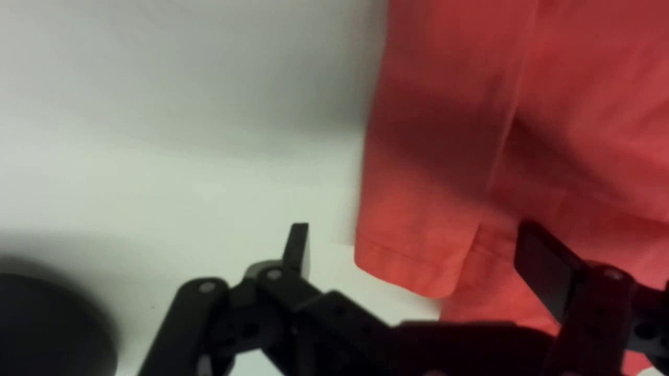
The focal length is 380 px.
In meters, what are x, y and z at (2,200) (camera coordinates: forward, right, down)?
(0.202, -0.176, 0.006)

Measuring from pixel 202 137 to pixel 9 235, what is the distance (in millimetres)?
130

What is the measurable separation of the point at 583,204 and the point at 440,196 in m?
0.055

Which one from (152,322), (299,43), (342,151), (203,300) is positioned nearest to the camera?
(203,300)

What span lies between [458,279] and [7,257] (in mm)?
250

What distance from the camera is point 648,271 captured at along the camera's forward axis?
0.151 meters

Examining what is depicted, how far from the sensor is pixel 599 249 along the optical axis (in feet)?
0.501

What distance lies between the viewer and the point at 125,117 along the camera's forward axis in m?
0.180

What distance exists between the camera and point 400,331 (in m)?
0.085

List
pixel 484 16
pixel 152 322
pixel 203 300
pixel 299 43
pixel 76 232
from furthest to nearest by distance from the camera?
pixel 152 322, pixel 76 232, pixel 299 43, pixel 484 16, pixel 203 300

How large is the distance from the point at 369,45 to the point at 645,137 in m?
0.109

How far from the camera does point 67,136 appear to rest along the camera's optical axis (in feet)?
0.606

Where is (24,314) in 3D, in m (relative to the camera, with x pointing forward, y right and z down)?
(0.203, -0.165, 0.066)

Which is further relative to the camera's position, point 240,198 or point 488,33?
point 240,198

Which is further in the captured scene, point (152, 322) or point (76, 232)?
point (152, 322)

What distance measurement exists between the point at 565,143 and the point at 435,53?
5.9cm

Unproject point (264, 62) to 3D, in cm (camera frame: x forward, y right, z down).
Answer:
(16.7, -3.1, -5.6)

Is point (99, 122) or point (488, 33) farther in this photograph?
point (99, 122)

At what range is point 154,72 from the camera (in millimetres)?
170

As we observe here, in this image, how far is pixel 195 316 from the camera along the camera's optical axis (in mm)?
96

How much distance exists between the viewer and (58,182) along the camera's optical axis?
0.197 metres

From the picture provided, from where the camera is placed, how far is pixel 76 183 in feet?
0.646

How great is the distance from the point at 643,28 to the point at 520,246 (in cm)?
8.5
